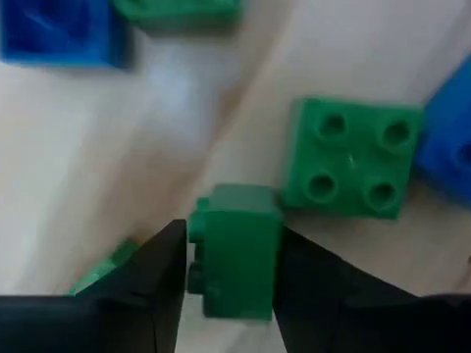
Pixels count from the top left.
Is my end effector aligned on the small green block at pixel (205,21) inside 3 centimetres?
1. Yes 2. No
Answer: 2. No
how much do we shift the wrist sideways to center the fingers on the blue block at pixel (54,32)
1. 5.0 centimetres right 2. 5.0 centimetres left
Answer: 2. 5.0 centimetres left
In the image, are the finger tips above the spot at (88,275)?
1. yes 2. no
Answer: 1. yes
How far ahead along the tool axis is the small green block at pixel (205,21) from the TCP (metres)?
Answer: 0.007 metres
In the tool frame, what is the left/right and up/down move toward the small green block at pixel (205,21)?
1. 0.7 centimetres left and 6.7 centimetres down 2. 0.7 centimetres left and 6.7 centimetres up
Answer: 2. 0.7 centimetres left and 6.7 centimetres up
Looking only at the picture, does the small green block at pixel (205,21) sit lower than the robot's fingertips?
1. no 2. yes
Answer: 1. no
